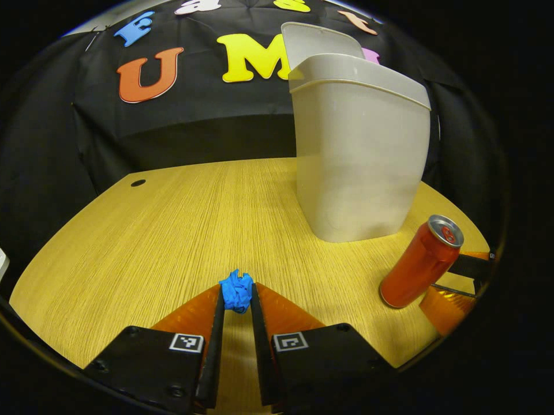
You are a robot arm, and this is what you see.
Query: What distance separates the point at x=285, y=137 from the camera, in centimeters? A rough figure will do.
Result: About 58 centimeters.
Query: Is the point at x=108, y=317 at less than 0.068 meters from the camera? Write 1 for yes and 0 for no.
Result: 0
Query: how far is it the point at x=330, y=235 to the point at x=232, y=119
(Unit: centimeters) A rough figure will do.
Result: 50 centimeters or so.
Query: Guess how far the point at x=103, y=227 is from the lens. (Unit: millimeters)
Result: That's 260 millimeters.
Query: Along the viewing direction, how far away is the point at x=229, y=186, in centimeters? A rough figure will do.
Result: It's about 43 centimeters away.
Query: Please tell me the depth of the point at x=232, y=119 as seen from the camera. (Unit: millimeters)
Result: Maybe 522 millimeters.
